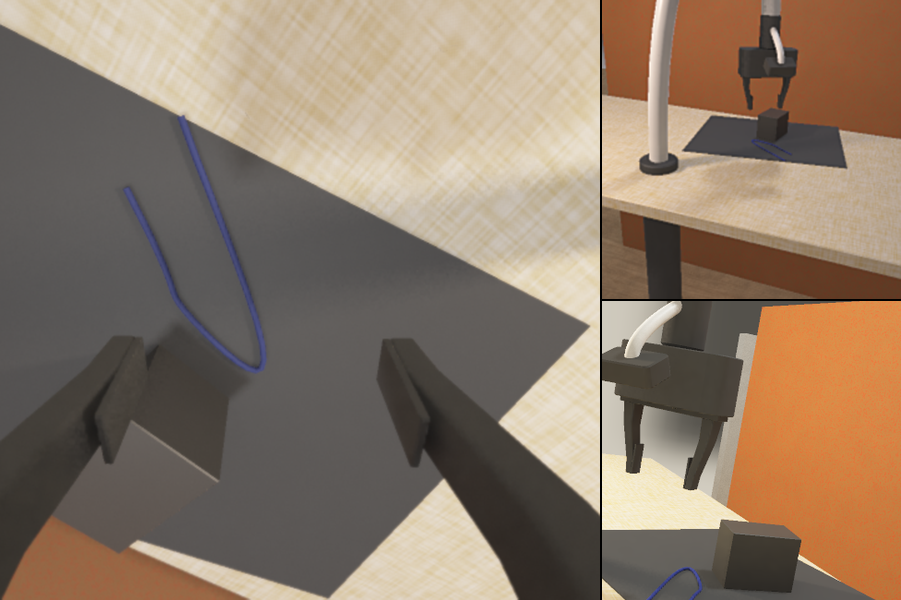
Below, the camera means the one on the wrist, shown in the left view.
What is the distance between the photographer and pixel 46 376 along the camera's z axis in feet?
0.879

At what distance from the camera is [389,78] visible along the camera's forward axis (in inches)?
8.26

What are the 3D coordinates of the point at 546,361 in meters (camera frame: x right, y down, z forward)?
(0.158, 0.040, 0.290)

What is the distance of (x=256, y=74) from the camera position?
0.668ft

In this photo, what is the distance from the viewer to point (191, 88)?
20.3cm

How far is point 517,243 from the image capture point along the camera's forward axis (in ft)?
0.832

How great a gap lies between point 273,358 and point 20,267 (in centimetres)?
16.2

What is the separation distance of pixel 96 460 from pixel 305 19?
0.239 metres

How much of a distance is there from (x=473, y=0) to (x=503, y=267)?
0.136m

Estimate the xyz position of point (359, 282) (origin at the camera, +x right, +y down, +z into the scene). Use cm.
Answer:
(3.4, -1.1, 25.5)

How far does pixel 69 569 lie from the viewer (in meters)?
0.529

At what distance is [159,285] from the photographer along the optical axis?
0.806 ft

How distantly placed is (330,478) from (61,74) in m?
0.310

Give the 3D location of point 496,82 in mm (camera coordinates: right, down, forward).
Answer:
(94, -106, 215)

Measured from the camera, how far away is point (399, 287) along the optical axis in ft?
0.847

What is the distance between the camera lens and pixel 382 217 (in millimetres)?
241
